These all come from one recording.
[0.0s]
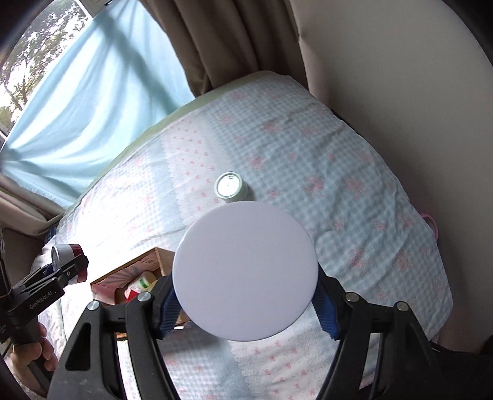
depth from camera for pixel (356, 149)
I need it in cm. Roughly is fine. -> 41 centimetres
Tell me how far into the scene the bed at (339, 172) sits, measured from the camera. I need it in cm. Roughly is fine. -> 39 centimetres
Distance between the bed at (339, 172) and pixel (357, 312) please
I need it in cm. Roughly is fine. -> 40 centimetres
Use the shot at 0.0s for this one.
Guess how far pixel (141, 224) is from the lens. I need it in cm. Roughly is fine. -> 51 centimetres
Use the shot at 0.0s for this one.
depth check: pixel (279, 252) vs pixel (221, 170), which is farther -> pixel (221, 170)
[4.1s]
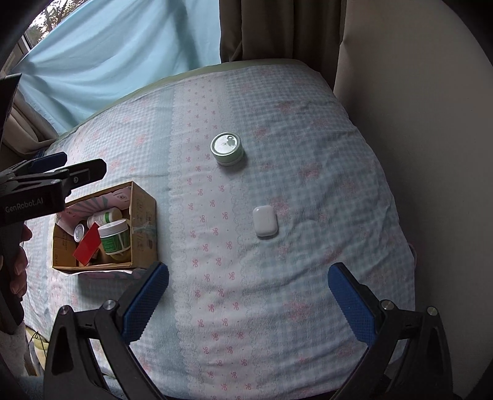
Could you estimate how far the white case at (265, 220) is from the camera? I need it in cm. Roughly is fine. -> 36 centimetres
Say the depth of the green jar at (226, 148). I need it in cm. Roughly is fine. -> 39 centimetres
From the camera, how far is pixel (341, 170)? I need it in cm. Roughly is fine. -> 38 centimetres
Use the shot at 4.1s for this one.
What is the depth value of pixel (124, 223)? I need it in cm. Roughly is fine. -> 33 centimetres
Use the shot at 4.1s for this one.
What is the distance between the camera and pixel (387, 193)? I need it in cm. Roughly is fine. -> 36 centimetres
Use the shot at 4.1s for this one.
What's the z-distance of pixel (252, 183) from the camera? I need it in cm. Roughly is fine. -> 40 centimetres
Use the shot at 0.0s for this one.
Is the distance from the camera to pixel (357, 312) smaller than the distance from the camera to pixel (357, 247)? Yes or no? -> yes
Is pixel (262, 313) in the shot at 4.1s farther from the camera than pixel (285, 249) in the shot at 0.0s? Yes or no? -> yes
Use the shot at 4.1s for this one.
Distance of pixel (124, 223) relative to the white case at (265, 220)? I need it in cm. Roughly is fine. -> 29 centimetres
